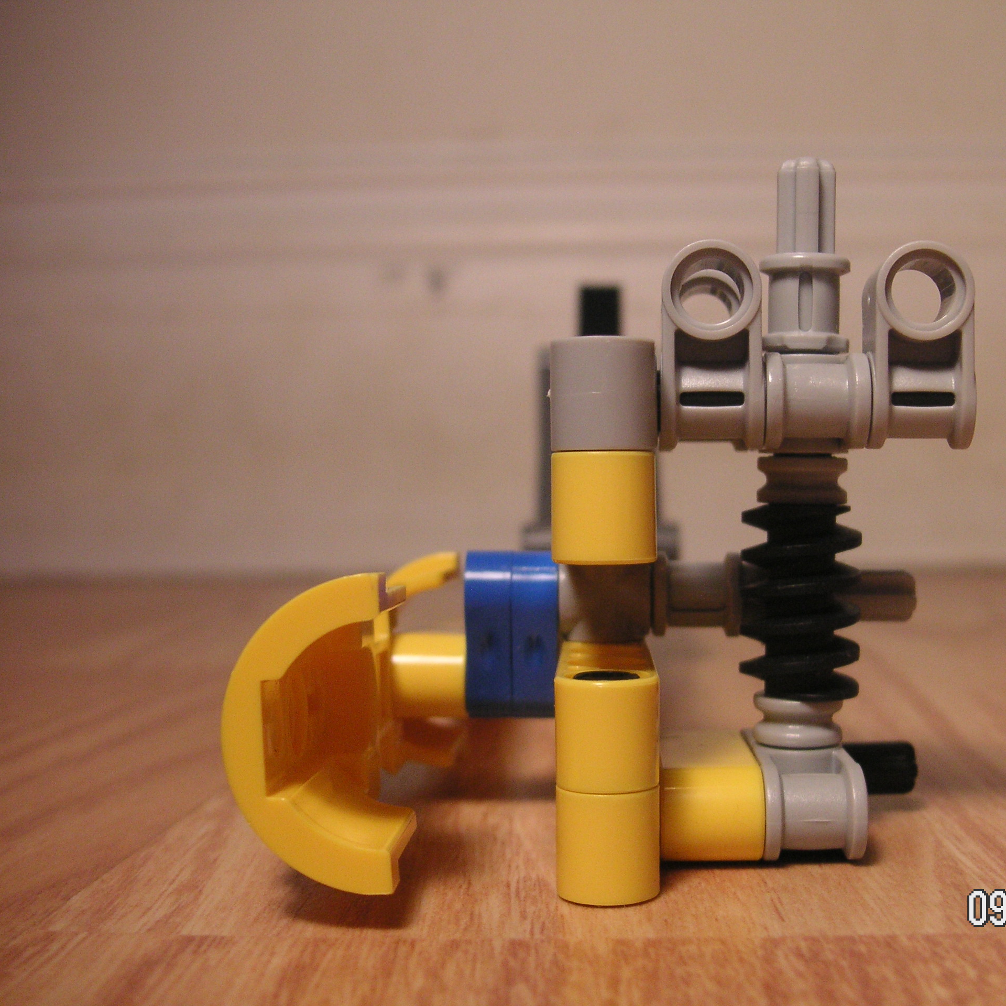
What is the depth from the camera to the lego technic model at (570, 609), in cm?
13.1
